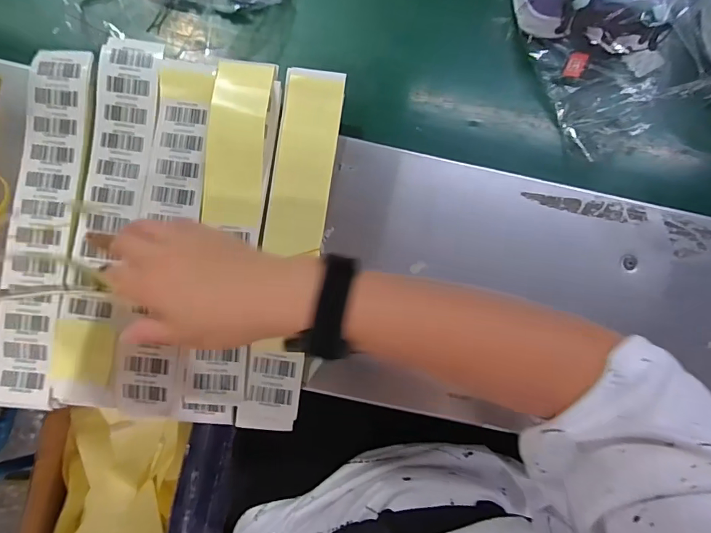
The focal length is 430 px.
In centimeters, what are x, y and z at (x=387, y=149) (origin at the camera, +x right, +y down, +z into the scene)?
(3.0, -11.1, 41.3)

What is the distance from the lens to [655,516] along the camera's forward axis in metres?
0.211

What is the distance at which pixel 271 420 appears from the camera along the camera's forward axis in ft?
1.285

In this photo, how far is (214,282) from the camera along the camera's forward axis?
294mm

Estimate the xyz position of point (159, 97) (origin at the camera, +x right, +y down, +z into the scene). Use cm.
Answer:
(-17.8, -15.4, 39.3)

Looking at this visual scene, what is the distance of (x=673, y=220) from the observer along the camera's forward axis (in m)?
0.419

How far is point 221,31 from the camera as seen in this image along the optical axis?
44.4 cm

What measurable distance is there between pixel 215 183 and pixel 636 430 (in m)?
0.355

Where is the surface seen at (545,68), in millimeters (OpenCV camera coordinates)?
(196, -205, 449)

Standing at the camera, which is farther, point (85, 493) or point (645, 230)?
point (85, 493)

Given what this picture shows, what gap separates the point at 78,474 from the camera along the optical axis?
0.714 m

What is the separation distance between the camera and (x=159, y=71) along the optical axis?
39.2 centimetres

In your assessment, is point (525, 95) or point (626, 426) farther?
point (525, 95)

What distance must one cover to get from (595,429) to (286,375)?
24.1 centimetres

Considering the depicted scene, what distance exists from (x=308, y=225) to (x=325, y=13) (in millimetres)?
231

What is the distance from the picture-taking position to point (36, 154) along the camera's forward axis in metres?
0.390

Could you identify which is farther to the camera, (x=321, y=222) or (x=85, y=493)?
(x=85, y=493)

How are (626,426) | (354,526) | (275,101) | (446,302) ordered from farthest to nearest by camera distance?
(275,101) → (354,526) → (446,302) → (626,426)

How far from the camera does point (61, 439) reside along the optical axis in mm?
697

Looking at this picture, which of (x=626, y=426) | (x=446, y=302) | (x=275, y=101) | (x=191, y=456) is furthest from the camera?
(x=191, y=456)

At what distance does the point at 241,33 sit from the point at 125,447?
0.679 m

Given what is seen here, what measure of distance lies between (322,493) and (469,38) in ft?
1.581

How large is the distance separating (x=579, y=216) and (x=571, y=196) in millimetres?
22
